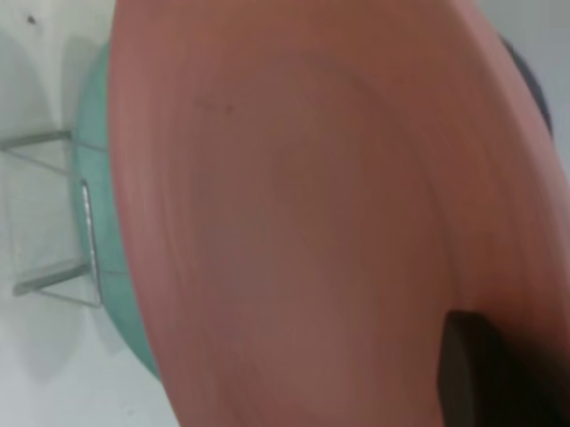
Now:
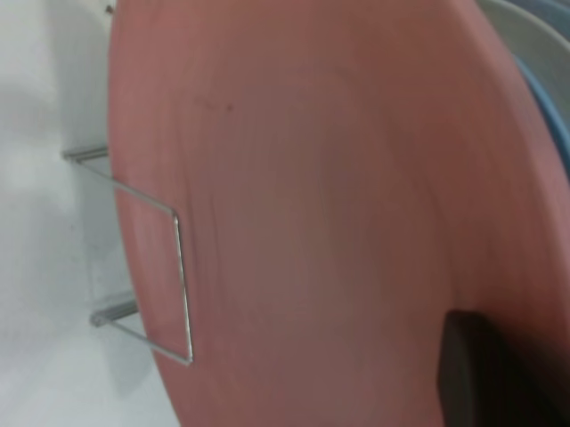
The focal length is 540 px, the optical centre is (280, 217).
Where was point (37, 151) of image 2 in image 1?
out of view
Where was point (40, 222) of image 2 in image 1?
out of view
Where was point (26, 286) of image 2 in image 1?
out of view
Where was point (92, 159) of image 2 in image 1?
[14, 149]
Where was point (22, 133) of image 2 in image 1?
out of view
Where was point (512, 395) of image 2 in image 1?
on the gripper
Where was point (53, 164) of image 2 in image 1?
out of view
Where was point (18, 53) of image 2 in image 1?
out of view
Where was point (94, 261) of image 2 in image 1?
[17, 240]
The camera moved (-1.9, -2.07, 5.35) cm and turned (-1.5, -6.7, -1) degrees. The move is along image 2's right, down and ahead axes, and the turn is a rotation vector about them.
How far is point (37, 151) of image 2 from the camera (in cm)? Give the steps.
Same point in image 1: out of view, so can't triangulate
Depth: about 25.6 cm
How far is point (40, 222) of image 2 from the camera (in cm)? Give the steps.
Same point in image 1: out of view, so can't triangulate
Depth: about 26.0 cm
